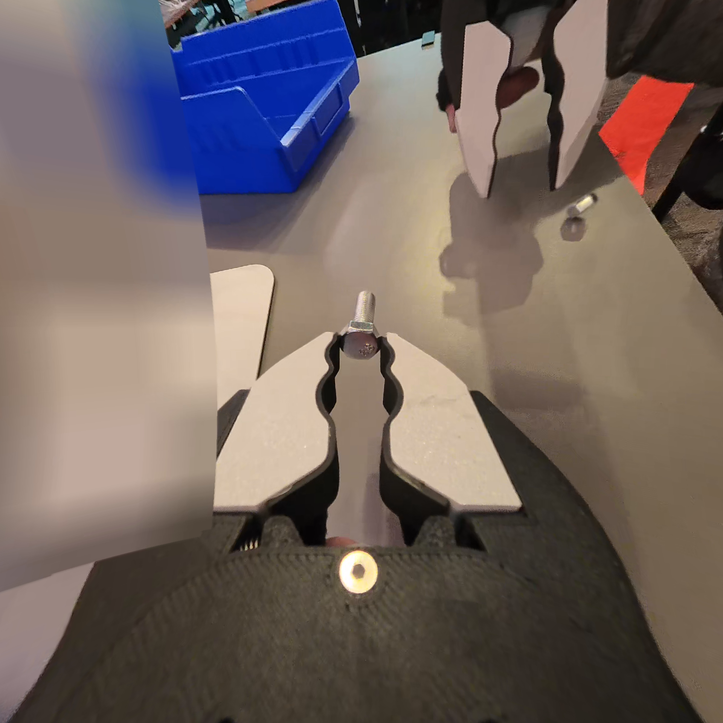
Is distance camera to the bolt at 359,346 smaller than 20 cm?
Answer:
Yes.
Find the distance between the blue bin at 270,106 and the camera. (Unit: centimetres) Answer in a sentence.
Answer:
The blue bin at 270,106 sits 45.0 cm from the camera.
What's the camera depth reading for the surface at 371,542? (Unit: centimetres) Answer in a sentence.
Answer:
The camera is separated from the surface at 371,542 by 15.7 cm.
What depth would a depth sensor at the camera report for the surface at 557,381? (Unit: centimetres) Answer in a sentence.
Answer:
The distance between the lens and the surface at 557,381 is 17.6 cm.
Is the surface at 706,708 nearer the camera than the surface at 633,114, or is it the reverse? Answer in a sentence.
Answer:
The surface at 706,708 and the surface at 633,114 differ in depth, and the closer of them is the surface at 706,708.
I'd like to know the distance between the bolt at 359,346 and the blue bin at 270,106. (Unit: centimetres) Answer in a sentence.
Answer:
The bolt at 359,346 and the blue bin at 270,106 are 51.2 cm apart.
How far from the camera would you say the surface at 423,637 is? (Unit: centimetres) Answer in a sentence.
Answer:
Along the camera's viewing axis, the surface at 423,637 is 4.2 cm out.
